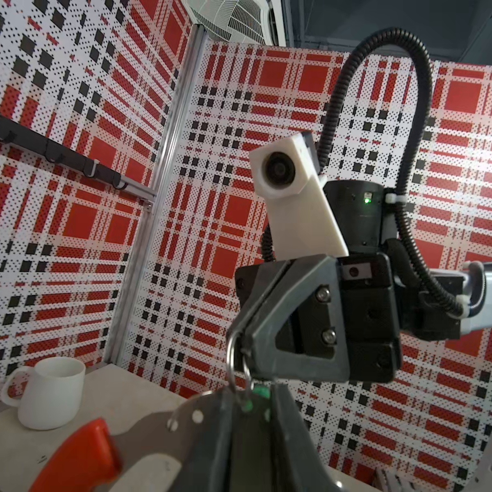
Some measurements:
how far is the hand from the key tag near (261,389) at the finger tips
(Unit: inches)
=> 0.5 in away.
